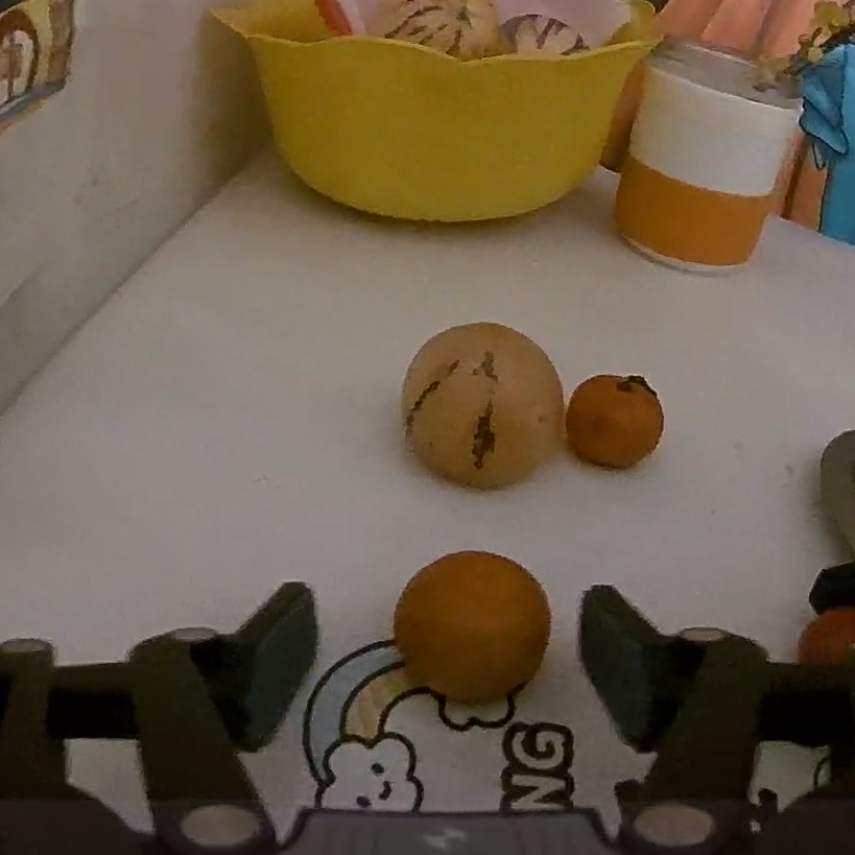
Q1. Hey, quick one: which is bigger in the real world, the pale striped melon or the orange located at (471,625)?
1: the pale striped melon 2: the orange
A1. 1

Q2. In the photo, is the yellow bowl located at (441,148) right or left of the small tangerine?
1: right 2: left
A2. 2

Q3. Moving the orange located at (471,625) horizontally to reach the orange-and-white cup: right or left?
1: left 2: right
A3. 2

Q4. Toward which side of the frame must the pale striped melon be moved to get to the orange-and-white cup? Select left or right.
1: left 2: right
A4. 2

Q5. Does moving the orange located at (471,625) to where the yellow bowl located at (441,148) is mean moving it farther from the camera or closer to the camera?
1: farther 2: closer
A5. 1

